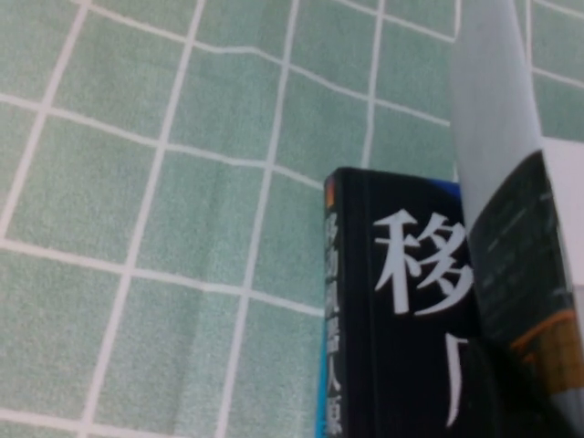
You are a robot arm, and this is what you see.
From where the camera stands, is the point at (379, 99) or the dark navy book @ (401, 320) closer?
dark navy book @ (401, 320)
Say how far the dark navy book @ (401, 320) is from the point at (386, 44). (in mm)
140
From this vantage point, how far off is the point at (401, 376), in mm?
163
What distance is the point at (192, 360) from the camera at, in mm?
178
The point at (192, 360) to the point at (321, 358), how far, in mm?
43
Depth of the point at (386, 44) from the viewer, in mm?
253
